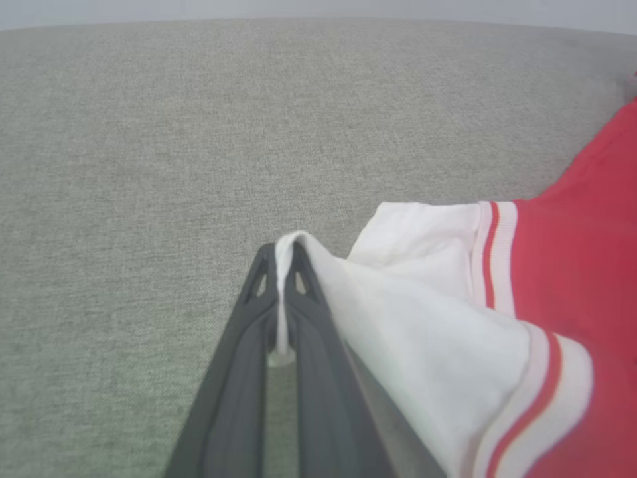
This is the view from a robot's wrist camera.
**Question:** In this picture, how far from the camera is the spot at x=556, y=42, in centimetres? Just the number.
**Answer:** 33.6

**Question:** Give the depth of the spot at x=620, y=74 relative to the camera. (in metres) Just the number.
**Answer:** 0.302

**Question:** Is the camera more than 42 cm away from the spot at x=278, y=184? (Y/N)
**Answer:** N.

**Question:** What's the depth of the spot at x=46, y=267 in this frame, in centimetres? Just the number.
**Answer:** 13.6

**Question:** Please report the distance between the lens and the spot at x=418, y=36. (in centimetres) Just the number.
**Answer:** 30.4

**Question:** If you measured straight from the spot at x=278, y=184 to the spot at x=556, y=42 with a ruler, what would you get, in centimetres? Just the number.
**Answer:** 35.9

